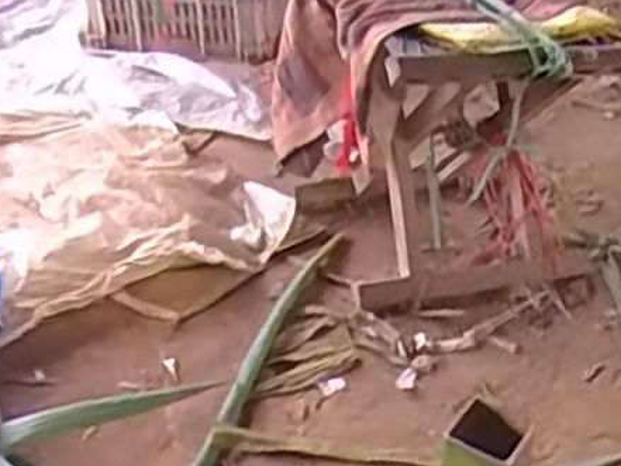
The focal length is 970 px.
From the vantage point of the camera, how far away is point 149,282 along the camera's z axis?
114.2 cm

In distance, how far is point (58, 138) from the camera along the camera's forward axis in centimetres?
141.1

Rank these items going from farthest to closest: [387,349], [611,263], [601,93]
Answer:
[601,93] > [611,263] > [387,349]

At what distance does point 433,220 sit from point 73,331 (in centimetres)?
50.2

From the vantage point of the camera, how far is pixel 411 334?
1.115 metres

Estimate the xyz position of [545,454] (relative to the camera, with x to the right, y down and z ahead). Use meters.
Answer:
(0.235, 0.221, 0.962)

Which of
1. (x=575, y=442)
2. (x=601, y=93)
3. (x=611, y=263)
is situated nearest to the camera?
(x=575, y=442)

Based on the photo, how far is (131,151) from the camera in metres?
1.373

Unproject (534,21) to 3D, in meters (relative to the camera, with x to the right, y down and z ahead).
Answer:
(0.252, -0.238, 1.077)

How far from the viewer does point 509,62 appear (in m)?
1.018

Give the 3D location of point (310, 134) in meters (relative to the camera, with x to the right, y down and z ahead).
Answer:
(0.000, -0.125, 1.226)

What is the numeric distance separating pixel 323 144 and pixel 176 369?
0.358m

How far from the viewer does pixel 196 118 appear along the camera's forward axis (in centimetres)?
150.2

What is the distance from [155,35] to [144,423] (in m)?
0.925

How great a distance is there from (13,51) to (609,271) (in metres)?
1.053

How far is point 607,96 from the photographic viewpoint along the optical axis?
1630 millimetres

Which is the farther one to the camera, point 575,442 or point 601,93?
point 601,93

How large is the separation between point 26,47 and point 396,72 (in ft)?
3.066

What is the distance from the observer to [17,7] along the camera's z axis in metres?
1.725

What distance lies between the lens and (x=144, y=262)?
1.112 metres

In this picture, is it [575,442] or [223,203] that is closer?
[575,442]

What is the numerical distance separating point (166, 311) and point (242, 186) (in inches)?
10.12

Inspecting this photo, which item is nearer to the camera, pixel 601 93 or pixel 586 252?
pixel 586 252
